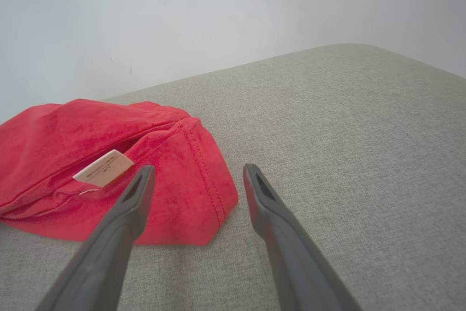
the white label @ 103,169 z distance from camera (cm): 14.8
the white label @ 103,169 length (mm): 32
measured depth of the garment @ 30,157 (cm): 17.0
